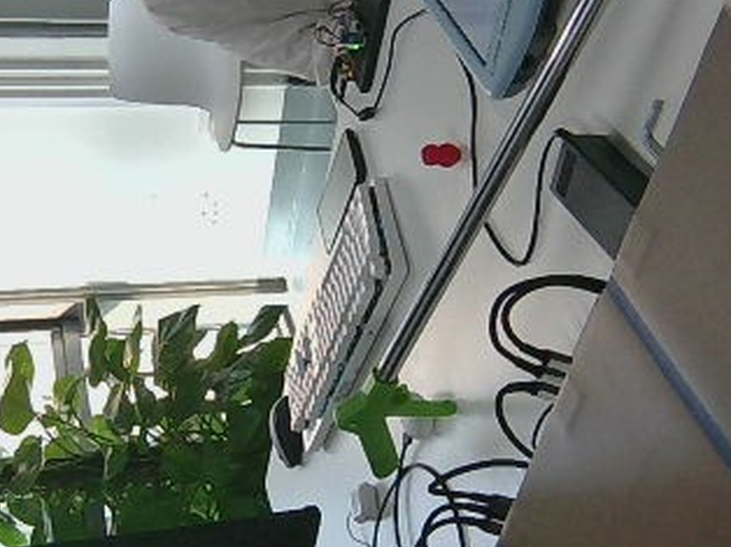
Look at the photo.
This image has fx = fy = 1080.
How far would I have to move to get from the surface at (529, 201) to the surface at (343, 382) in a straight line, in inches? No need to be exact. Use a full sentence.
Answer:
From the surface at (529, 201) to the surface at (343, 382) it is 19 inches.
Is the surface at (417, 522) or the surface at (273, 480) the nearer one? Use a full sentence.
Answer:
Of the surface at (273, 480) and the surface at (417, 522), the one nearer the lens is the surface at (417, 522).
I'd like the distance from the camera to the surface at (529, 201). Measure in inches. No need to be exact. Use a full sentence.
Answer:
From the viewpoint of this photo, the surface at (529, 201) is 35 inches away.
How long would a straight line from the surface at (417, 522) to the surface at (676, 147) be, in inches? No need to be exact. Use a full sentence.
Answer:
As the crow flies, the surface at (417, 522) to the surface at (676, 147) is 26 inches.
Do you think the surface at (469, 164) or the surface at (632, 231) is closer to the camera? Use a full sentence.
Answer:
Of the surface at (469, 164) and the surface at (632, 231), the one in front from the camera's view is the surface at (632, 231).
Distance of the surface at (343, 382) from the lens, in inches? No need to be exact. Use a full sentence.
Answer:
The surface at (343, 382) is at a depth of 52 inches.
